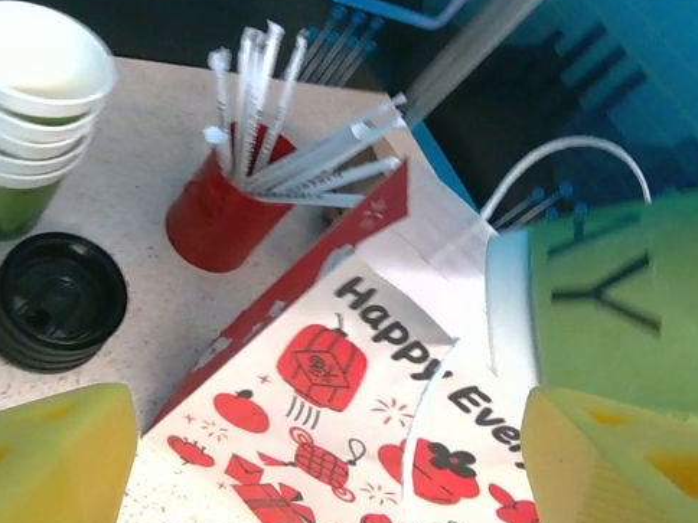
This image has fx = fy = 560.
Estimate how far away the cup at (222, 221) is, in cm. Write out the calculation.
True span ≈ 8.1 cm
Edges: (182, 193), (256, 245)
Apparent span = √((256 - 182)² + (245 - 193)²) = 90 px
Depth = focal length · true span / apparent span = 560 · 8.1 / 90 = 50.4 cm
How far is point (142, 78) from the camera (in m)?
0.641
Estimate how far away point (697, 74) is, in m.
0.673
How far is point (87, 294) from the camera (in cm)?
41.3
